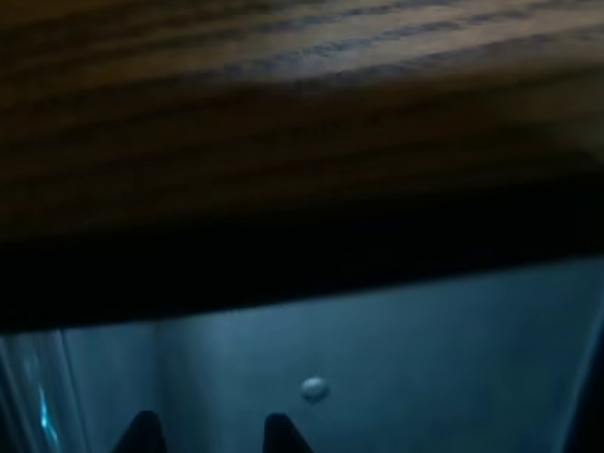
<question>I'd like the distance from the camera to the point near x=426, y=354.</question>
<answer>16.6 centimeters</answer>
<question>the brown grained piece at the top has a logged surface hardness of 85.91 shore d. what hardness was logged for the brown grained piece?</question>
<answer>its logged surface hardness is 85.91 shore d.</answer>
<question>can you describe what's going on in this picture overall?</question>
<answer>it's a dim, slightly blurry close-up with a dark brown, streaky surface filling the top and a deep black shadow under it. below that is a bluish-grey surface with a small pale round spot on it, and two dark gripper tips poke up from the bottom edge.</answer>
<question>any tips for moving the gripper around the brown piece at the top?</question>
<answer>go slowly and keep the fingers clear of its lower edge, since it's really close to the camera and the area under it is in deep shadow.</answer>
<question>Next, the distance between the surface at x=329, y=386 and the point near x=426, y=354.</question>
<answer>2.7 centimeters</answer>
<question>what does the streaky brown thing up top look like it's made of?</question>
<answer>wood, or something with a wood-grain finish</answer>
